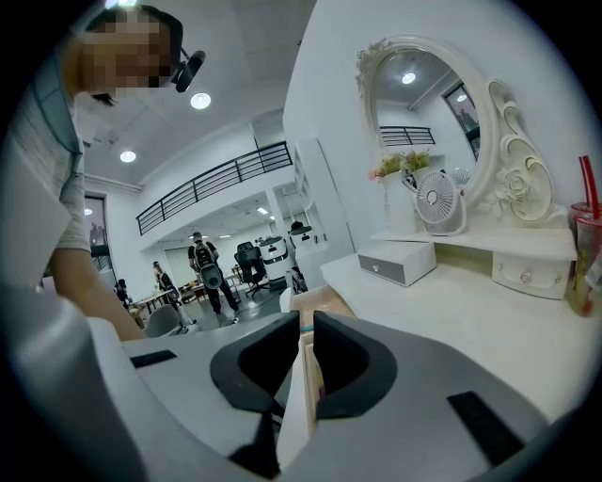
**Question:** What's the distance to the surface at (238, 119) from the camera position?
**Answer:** The surface at (238, 119) sits about 3.24 meters away.

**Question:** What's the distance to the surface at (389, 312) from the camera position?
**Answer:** The surface at (389, 312) sits about 0.27 meters away.

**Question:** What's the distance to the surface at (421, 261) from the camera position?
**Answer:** The surface at (421, 261) sits about 0.32 meters away.

